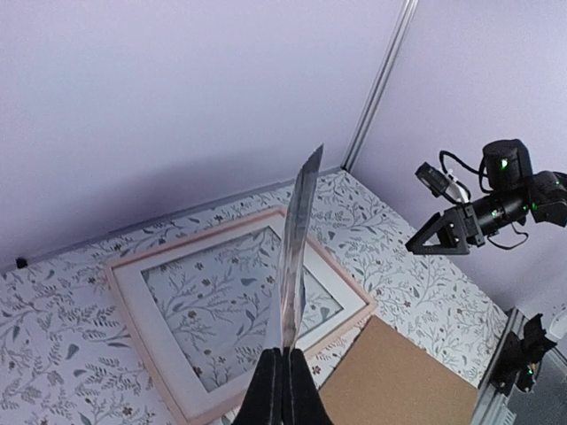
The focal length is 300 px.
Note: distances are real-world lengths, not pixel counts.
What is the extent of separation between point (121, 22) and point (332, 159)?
0.754m

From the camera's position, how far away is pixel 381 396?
43.4 cm

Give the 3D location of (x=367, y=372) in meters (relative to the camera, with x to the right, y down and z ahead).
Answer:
(0.153, 0.291, 0.467)

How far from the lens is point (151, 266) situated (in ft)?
1.761

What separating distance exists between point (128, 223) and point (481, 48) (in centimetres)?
96.0

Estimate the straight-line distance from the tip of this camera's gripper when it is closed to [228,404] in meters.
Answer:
0.382

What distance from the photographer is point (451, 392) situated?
45.1 centimetres

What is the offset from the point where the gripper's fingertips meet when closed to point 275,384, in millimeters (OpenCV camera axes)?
(-2, -3, -20)

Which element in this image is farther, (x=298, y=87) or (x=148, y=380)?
(x=298, y=87)

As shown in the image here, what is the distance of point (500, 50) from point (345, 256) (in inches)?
26.13

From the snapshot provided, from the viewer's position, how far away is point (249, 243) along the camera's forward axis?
2.122 feet

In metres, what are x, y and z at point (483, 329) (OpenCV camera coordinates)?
(0.505, 0.303, 0.595)

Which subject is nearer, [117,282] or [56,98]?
[56,98]

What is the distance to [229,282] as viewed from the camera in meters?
0.558

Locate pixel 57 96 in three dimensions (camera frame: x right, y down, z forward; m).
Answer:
(-0.338, -0.168, 0.349)

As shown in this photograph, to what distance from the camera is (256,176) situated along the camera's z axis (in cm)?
78.0

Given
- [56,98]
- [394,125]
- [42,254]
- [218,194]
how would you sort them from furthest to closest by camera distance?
[394,125]
[218,194]
[42,254]
[56,98]

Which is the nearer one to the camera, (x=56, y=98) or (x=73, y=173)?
(x=56, y=98)

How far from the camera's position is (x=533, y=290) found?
0.627 meters

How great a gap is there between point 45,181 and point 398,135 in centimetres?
91.4

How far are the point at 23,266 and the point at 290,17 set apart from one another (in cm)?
73.1

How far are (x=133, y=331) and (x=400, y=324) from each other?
51.4cm

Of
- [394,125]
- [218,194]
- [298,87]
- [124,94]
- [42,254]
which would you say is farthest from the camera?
[394,125]

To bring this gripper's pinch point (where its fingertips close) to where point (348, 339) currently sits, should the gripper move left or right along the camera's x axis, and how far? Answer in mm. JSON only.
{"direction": "right", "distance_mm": 127}

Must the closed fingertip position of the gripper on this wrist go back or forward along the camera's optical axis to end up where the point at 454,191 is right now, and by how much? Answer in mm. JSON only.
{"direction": "forward", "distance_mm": 307}

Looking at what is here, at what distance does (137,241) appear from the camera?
57.2cm

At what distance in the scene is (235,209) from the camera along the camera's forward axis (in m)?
0.720
